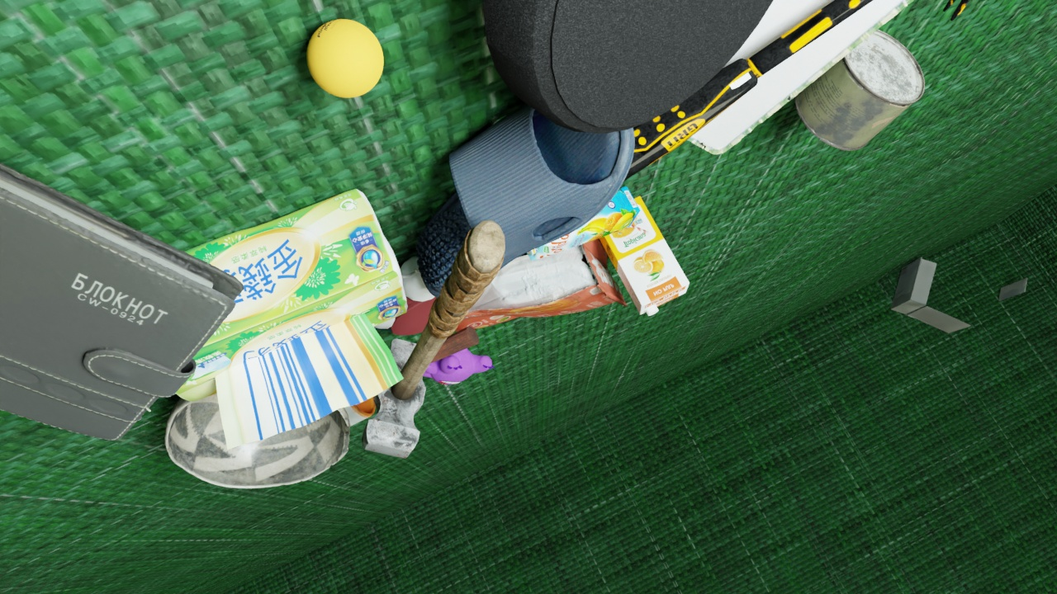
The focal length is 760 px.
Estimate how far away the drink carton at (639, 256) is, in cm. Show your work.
Edge pixels: (634, 199), (686, 291)
Actual size across the view ~ 11.9 cm
Size in the image = sqrt((686 - 634)**2 + (291 - 199)**2) = 106 px
Depth = focal length * actual size / size in the image = 760 * 11.9 / 106 = 85.3 cm
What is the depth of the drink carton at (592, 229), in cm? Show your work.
Edge pixels: (531, 260), (630, 192)
Actual size across the view ~ 12.5 cm
Size in the image = sqrt((630 - 531)**2 + (260 - 192)**2) = 120 px
Depth = focal length * actual size / size in the image = 760 * 12.5 / 120 = 79.2 cm
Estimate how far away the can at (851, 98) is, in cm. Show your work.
Edge pixels: (813, 134), (911, 53)
Actual size across the view ~ 12.2 cm
Size in the image = sqrt((911 - 813)**2 + (134 - 53)**2) = 127 px
Depth = focal length * actual size / size in the image = 760 * 12.2 / 127 = 73.0 cm
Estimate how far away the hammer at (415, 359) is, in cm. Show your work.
Edge pixels: (487, 220), (376, 453)
Actual size across the view ~ 21.4 cm
Size in the image = sqrt((487 - 376)**2 + (453 - 220)**2) = 258 px
Depth = focal length * actual size / size in the image = 760 * 21.4 / 258 = 63.0 cm
